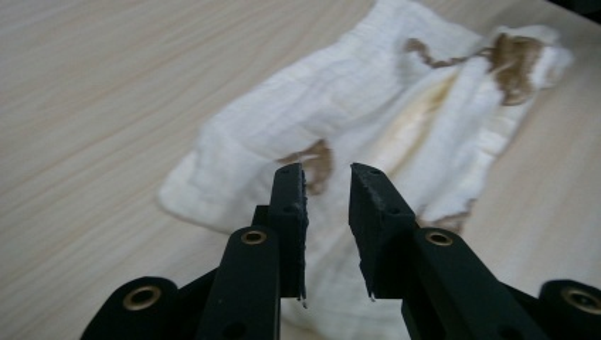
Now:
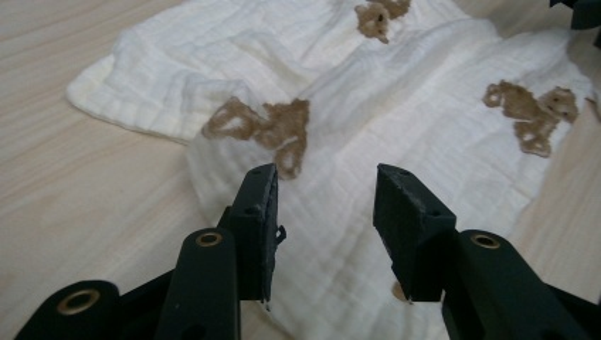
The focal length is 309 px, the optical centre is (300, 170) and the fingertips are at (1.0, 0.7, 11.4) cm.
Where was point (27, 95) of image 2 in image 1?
[123, 200]
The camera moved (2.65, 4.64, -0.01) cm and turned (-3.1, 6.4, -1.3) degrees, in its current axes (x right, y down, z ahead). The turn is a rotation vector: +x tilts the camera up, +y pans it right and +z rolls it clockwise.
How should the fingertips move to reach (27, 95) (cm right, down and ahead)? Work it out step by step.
Same point in image 1: (123, 200)
Lens distortion: small
With the camera's turn undone = (123, 200) rotated by (3.1, -6.4, 1.3) degrees = (74, 180)
Shift in y = 180 - 95 = 85 px
Pixels from centre = 180 - 170 = 10 px
Depth = (focal length × move down - pixels from centre × move ahead) / shift = (309 × 4.64 - 10 × (-0.01)) / 85 = (1433.76 - (-0.1)) / 85 = 1433.86 / 85 = 16.9 cm
Right of the camera ≈ -15.1 cm
Down from the camera ≈ -4.1 cm
Offset = (right, down, depth) - fingertips = (-15.1, -4.1, 16.9) - (1.0, 0.7, 11.4) = (-16.1, -4.8, 5.5) cm
If I closed now, would that point be between the fingertips? no
